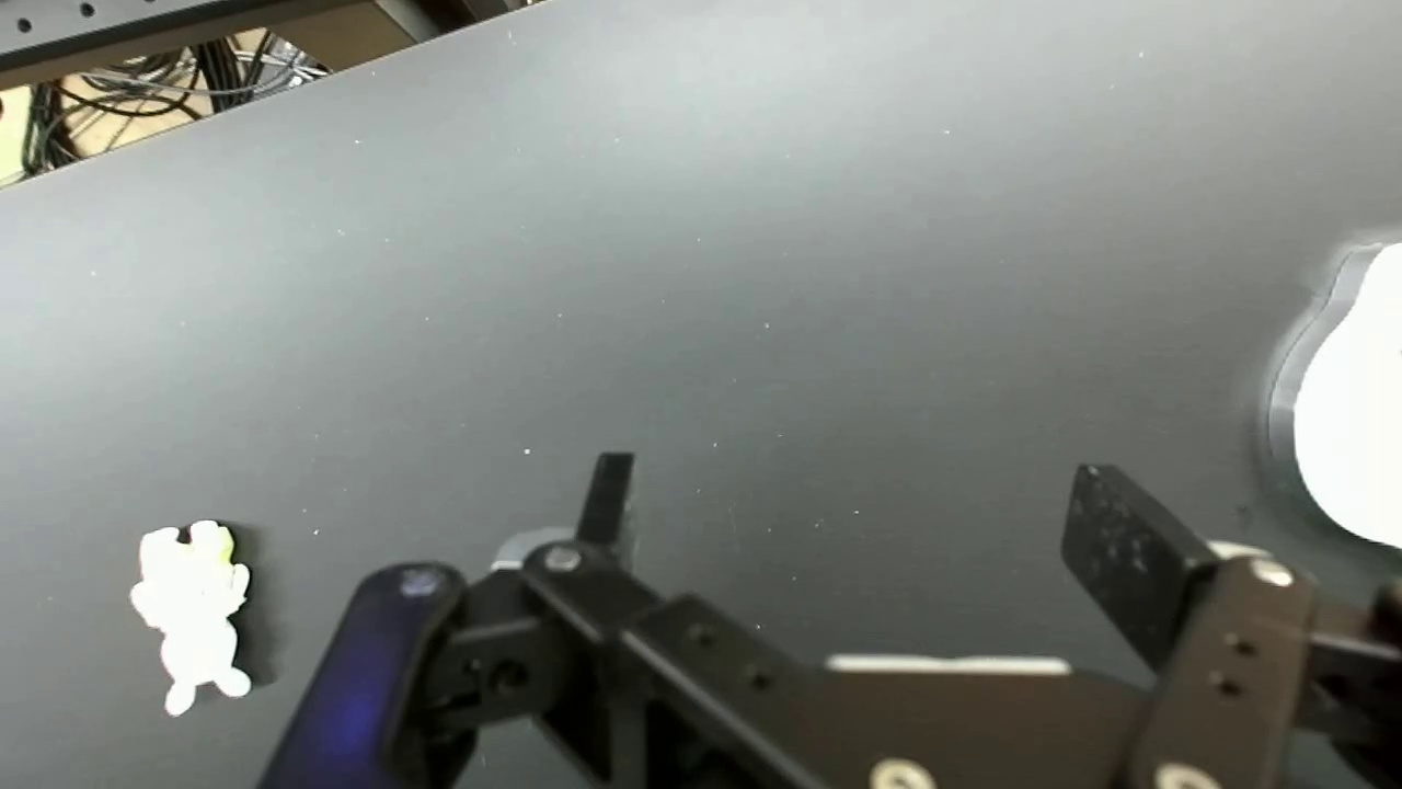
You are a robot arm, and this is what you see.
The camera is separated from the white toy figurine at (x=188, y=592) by 41.0 cm.
